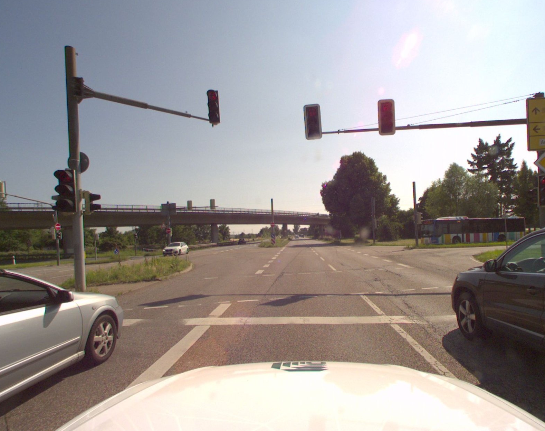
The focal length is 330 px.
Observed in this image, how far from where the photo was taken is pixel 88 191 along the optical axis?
31.3 feet

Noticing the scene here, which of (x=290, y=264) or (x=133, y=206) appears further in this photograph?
(x=133, y=206)

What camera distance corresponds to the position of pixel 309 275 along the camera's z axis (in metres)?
12.4

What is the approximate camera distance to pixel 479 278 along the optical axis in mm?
4273

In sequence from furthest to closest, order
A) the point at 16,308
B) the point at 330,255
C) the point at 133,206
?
the point at 133,206 → the point at 330,255 → the point at 16,308

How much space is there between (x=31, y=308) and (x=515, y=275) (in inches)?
207

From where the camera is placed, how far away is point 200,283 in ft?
36.7

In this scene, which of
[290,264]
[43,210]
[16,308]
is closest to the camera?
[16,308]

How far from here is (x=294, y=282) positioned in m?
10.9

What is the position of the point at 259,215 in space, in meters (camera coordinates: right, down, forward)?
(-2.79, 0.08, 80.43)

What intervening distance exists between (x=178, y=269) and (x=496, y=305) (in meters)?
12.7

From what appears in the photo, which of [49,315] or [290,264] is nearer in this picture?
[49,315]

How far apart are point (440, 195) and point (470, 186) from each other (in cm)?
411

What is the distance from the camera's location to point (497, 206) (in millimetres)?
55534

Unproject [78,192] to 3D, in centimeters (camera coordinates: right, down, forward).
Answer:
(-523, -59, 955)

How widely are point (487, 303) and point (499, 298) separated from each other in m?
0.24

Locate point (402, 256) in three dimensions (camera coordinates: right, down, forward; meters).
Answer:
(8.63, 2.66, 21.54)

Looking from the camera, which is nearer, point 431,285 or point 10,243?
point 431,285

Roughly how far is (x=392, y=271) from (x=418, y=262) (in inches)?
168

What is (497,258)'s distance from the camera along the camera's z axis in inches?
159

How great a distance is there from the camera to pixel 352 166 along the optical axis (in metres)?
53.3

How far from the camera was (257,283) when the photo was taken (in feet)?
35.1

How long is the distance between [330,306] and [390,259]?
521 inches
